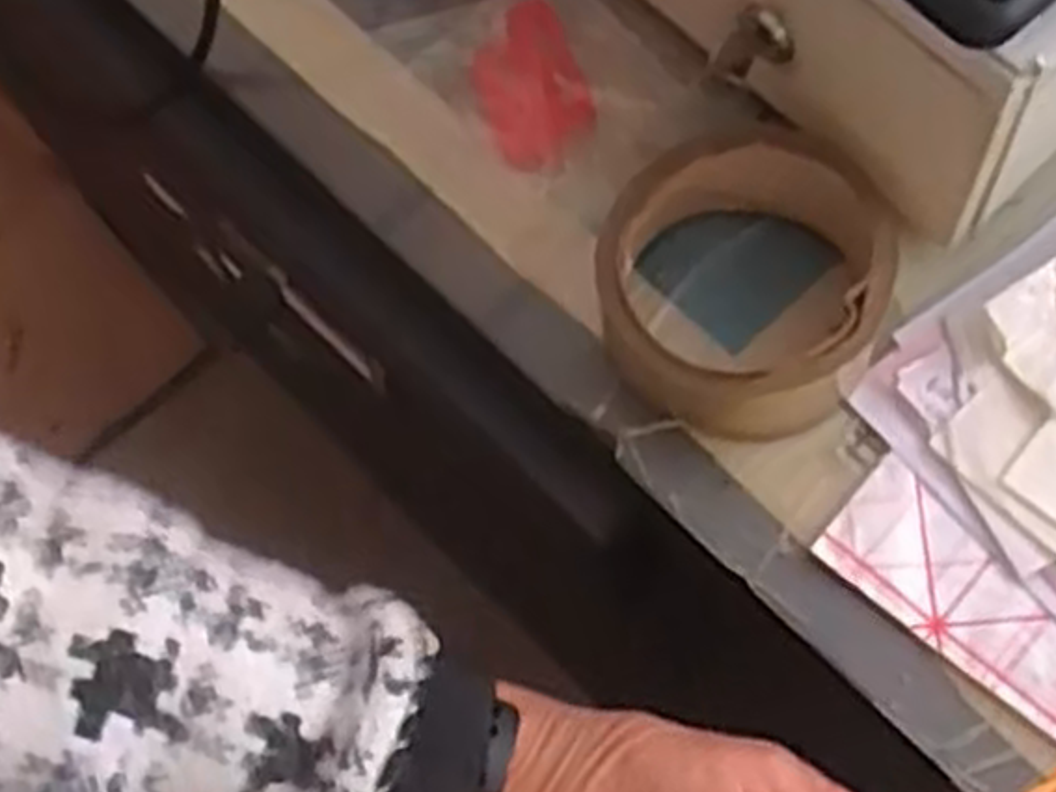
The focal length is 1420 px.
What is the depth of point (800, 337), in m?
0.43
